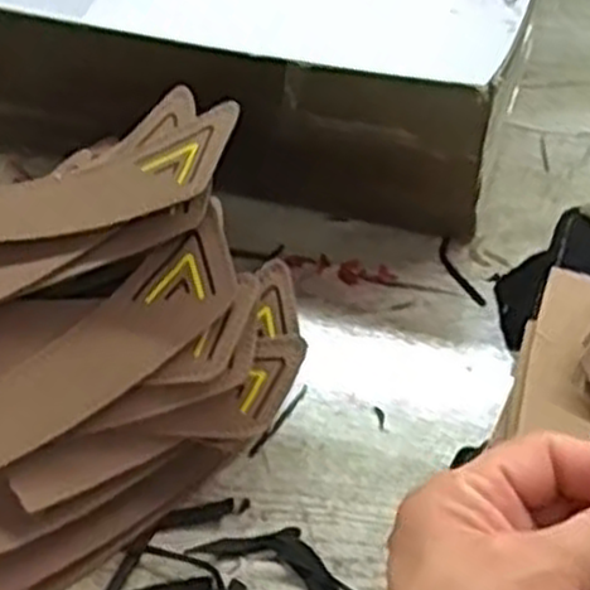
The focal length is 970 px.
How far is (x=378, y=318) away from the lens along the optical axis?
52.7 cm

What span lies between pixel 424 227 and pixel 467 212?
0.030 metres

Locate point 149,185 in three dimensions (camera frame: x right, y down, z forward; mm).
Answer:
(-64, -48, 422)

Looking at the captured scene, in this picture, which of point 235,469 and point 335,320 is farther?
point 335,320

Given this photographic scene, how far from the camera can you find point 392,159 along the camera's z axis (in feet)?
1.704

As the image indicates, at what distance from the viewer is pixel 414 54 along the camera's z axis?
2.246 feet

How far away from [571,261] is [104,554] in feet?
0.879

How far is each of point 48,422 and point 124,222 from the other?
3.65 inches

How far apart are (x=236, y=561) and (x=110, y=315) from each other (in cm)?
12.6

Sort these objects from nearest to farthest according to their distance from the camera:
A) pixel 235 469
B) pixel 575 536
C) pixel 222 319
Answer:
1. pixel 575 536
2. pixel 222 319
3. pixel 235 469

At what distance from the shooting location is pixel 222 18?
2.423 ft

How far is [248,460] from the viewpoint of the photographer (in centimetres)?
47.9

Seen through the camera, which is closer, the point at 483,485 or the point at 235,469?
the point at 483,485

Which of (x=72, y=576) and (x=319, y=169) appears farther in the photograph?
(x=319, y=169)

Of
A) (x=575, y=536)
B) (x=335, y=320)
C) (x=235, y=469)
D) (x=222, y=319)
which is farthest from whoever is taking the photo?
(x=335, y=320)

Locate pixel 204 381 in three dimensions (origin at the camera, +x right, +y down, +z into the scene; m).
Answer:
(-0.040, 0.038, 0.432)

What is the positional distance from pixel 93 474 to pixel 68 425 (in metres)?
0.026

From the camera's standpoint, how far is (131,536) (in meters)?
0.454

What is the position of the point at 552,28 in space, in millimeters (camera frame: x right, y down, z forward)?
(180, -186, 667)

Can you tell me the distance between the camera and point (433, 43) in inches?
26.68

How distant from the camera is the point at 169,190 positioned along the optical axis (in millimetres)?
418

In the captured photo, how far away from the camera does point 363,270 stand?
0.545 meters

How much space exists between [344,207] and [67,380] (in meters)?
0.210
